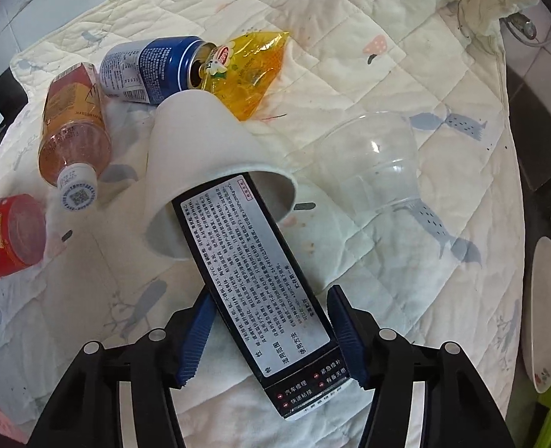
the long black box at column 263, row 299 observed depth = 10cm
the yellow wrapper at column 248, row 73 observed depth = 17cm
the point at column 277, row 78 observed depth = 19cm
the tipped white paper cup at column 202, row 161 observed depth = 8cm
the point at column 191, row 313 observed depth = 9cm
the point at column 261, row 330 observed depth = 9cm
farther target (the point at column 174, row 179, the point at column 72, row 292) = the point at column 72, row 292
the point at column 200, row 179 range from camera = 8cm
